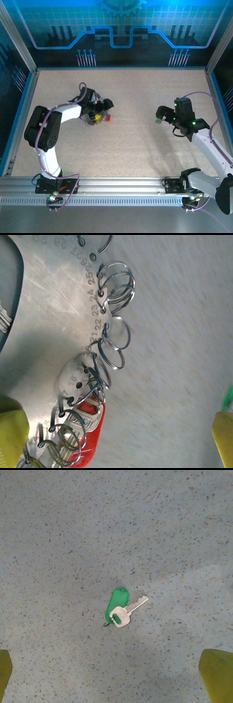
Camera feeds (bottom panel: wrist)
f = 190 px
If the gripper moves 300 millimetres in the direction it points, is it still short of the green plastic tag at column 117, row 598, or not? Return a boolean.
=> false
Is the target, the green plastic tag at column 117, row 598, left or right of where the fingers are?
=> right
